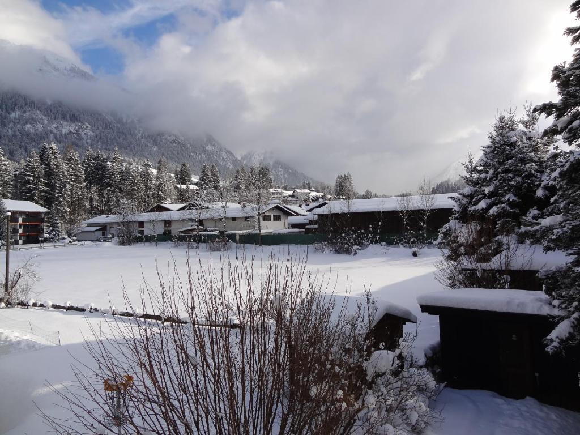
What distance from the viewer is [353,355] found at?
4164 millimetres

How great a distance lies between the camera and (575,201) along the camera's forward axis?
5105 millimetres

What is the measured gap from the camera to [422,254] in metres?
27.1

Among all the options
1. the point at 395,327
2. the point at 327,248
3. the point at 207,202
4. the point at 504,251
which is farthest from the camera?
the point at 207,202

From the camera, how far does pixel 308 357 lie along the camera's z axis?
3.19 metres

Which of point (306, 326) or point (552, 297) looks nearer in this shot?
point (306, 326)

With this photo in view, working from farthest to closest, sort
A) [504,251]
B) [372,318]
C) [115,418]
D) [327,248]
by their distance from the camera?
[327,248]
[504,251]
[372,318]
[115,418]

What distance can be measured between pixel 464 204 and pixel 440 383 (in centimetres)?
734

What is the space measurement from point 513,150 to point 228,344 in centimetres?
1188

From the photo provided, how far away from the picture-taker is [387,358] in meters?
4.31

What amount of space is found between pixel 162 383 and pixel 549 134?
687cm

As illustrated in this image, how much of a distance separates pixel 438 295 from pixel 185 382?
562cm

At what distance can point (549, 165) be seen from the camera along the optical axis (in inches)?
402

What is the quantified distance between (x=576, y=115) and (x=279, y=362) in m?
5.92

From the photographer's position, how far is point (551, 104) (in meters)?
5.38

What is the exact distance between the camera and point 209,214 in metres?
50.8

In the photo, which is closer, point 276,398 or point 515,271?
point 276,398

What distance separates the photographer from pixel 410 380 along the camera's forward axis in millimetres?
5523

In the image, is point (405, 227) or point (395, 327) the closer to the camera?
point (395, 327)

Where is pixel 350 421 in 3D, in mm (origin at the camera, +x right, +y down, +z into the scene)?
(672, 2255, 3543)

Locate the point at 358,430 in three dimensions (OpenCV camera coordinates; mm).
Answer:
(888, 2768, 4176)

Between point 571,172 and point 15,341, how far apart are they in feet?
41.5

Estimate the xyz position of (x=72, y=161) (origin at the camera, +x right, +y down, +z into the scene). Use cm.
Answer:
(-4531, -1172, 6675)
